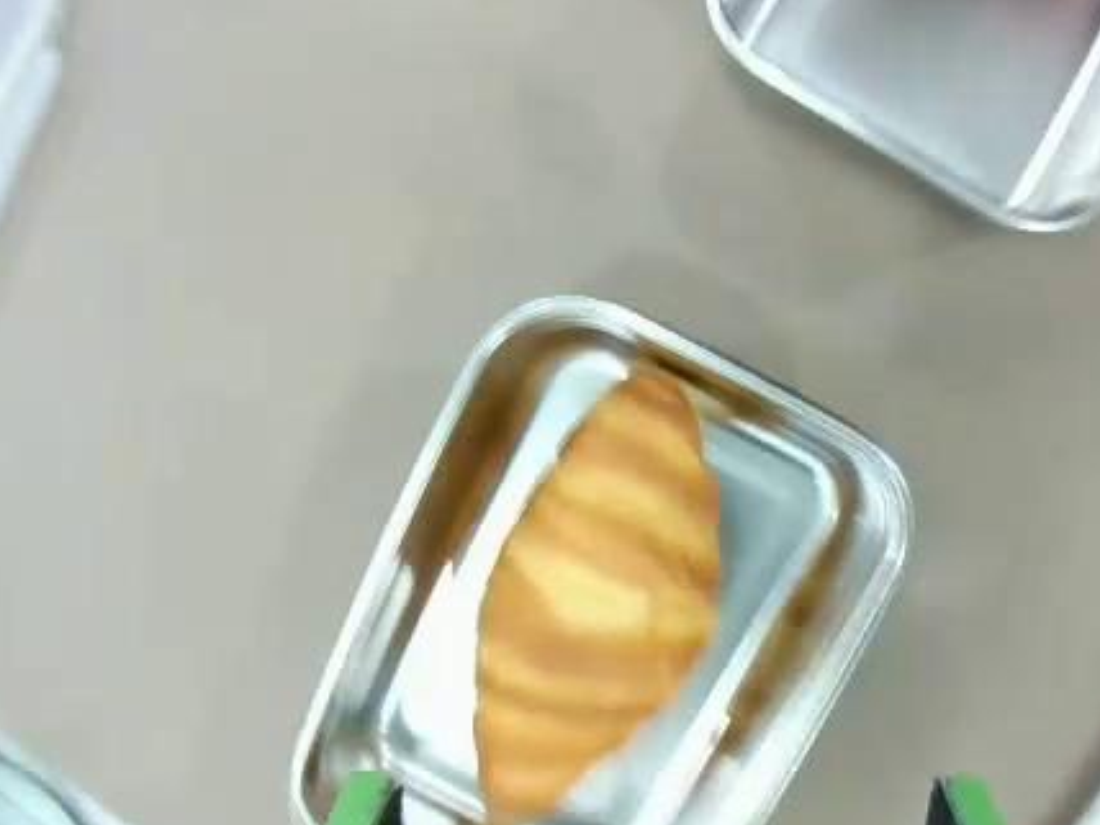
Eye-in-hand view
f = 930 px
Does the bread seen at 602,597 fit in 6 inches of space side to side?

yes

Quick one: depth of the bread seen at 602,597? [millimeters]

253 millimeters

